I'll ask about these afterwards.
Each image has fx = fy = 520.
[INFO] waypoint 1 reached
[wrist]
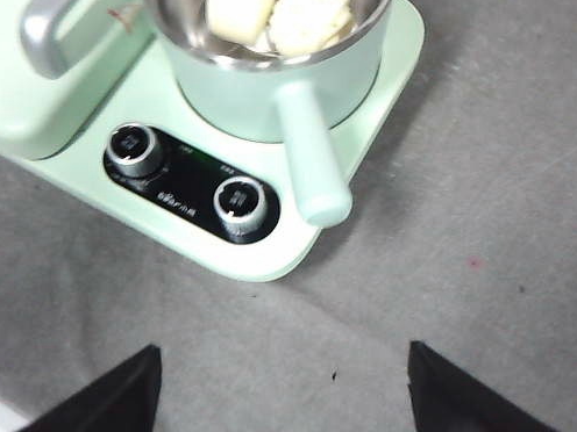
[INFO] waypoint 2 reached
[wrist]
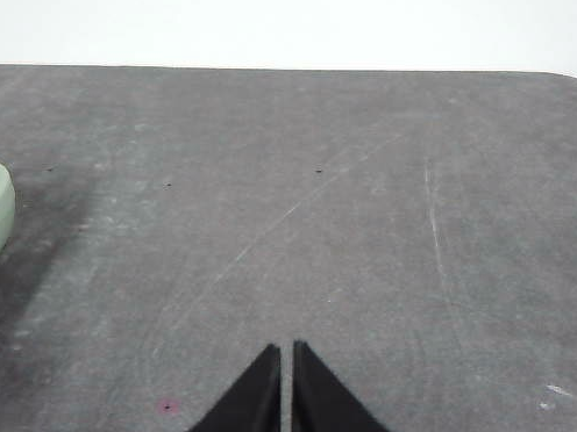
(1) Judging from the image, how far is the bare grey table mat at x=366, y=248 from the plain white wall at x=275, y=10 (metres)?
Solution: 0.411 m
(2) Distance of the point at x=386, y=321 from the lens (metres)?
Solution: 0.300 m
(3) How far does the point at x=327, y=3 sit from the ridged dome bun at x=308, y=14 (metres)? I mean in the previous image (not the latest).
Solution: 0.014 m
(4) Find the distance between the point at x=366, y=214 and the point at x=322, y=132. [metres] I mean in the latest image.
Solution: 0.155 m
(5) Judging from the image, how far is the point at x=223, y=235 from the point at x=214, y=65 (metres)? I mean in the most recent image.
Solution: 0.384 m
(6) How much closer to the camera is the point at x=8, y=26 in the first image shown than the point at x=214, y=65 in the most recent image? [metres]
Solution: 0.314 m
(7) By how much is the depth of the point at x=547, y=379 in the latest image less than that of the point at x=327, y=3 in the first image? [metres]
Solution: 0.063 m
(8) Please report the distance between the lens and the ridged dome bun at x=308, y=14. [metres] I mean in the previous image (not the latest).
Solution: 0.331 m
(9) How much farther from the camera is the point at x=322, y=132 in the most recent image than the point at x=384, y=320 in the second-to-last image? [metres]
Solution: 0.151 m
